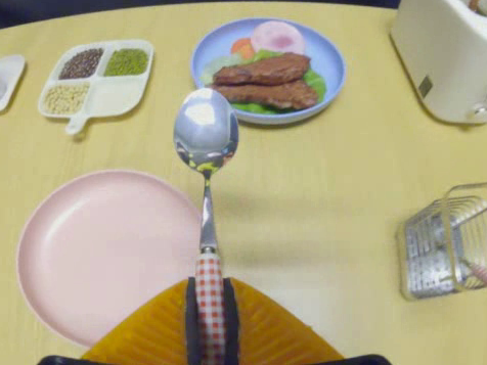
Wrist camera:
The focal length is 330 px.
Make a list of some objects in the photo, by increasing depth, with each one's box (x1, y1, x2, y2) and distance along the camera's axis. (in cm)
pink plate: [17, 170, 201, 347], 30.1 cm
grilled meat: [212, 80, 318, 110], 36.7 cm
grilled meat: [212, 53, 310, 86], 39.0 cm
white divided dish: [37, 40, 153, 136], 41.9 cm
blue plate: [190, 17, 346, 125], 43.2 cm

